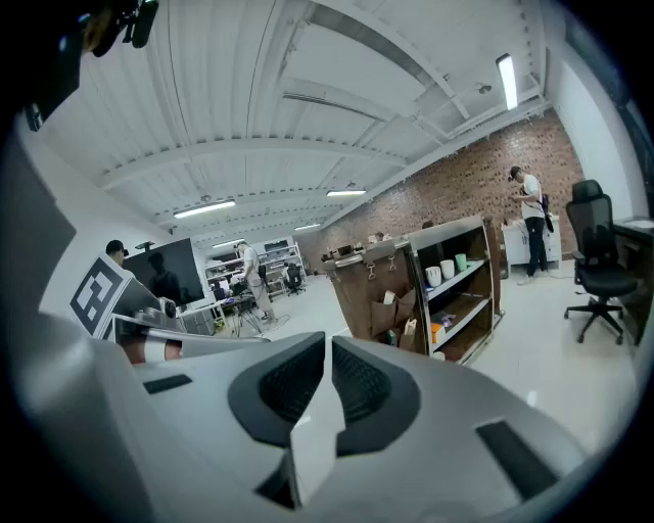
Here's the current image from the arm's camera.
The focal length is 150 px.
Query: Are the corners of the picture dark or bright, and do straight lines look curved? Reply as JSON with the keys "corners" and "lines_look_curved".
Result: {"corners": "dark", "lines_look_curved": true}
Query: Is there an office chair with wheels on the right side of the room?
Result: Yes, a black one.
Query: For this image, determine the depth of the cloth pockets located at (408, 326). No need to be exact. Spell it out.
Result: fifty-nine centimetres
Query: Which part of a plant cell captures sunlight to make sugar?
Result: The chloroplast
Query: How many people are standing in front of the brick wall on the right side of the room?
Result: There is one person standing there.
